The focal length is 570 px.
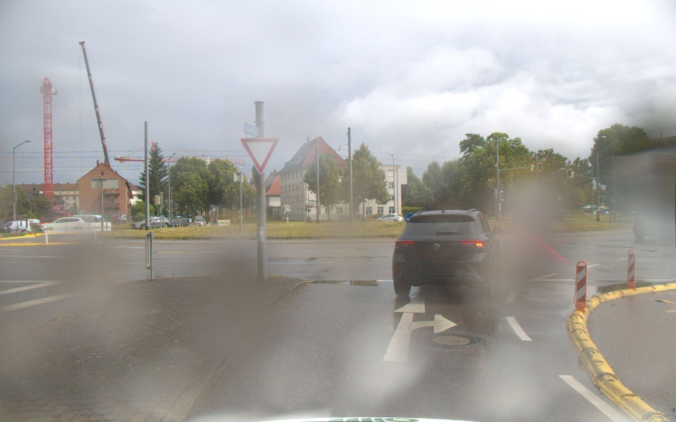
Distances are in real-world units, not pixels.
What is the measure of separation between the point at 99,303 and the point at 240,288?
2520mm

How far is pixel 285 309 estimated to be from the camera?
9.15 meters

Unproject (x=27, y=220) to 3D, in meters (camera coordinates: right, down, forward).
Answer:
(-43.11, 1.64, 77.51)

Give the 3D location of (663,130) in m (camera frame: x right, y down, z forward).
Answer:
(5.32, -1.22, 9.47)

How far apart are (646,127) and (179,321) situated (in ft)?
26.8

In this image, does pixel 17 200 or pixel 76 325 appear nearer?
pixel 76 325

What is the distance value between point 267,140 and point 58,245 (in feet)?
75.9

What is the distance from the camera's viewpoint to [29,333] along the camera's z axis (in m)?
7.72

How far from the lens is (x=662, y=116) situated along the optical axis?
945cm

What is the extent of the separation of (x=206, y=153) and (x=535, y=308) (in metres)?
7.00

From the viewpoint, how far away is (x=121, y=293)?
1042 centimetres

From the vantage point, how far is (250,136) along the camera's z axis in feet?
40.3

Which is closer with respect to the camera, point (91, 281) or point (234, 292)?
point (234, 292)

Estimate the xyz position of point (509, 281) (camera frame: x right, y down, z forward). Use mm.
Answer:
(2617, 1106, 8934)

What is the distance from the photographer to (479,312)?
368 inches

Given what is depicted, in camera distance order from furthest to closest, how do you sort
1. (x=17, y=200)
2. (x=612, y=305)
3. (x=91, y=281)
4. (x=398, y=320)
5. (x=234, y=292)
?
(x=17, y=200), (x=91, y=281), (x=234, y=292), (x=612, y=305), (x=398, y=320)

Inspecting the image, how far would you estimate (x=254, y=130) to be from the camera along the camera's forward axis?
12.3 meters

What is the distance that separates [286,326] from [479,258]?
3.53 m

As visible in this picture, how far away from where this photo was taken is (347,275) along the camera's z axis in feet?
32.2

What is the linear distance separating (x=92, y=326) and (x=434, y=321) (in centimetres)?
452

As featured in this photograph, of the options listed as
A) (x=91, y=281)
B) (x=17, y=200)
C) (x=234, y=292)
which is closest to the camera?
(x=234, y=292)

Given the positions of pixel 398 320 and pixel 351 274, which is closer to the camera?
pixel 398 320

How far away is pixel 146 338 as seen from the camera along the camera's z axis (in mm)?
6379
